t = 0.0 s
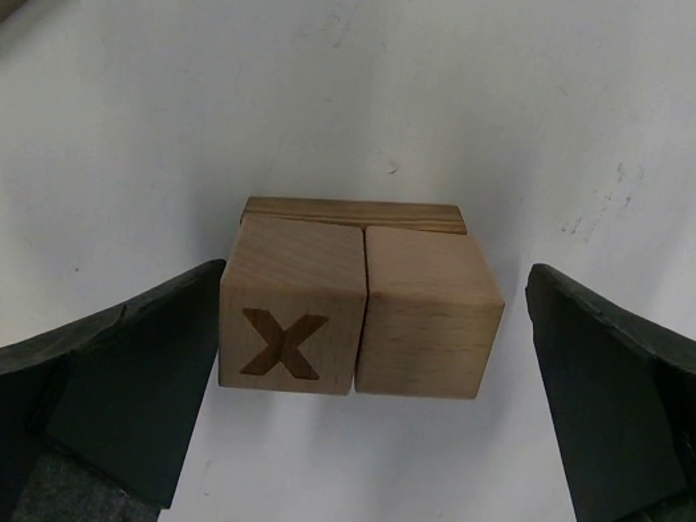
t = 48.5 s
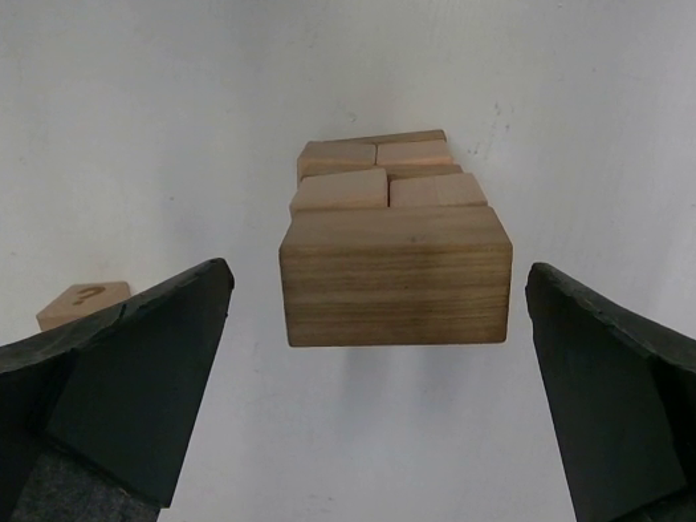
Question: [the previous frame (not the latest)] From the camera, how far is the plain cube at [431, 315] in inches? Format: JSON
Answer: {"value_in": 4.4}

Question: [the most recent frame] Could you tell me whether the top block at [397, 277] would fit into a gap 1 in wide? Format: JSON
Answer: {"value": false}

